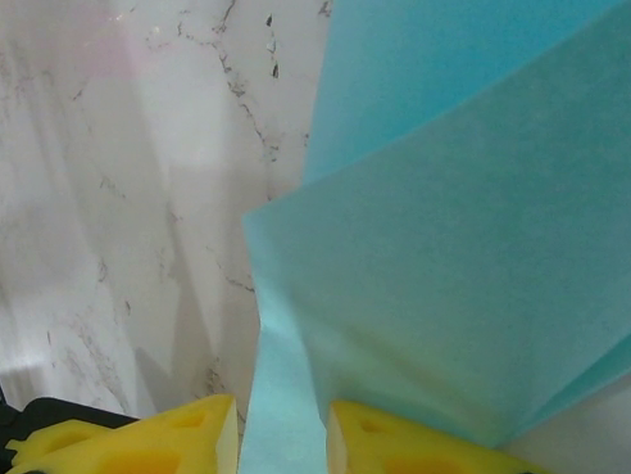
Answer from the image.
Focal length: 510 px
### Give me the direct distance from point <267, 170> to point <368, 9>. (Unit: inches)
1.6 in.

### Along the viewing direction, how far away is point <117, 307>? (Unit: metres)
0.190 m.

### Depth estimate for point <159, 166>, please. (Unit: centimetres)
14.7 cm.

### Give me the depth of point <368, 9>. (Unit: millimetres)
83 mm.

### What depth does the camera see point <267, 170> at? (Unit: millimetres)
109 mm.

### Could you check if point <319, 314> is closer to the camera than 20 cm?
Yes.

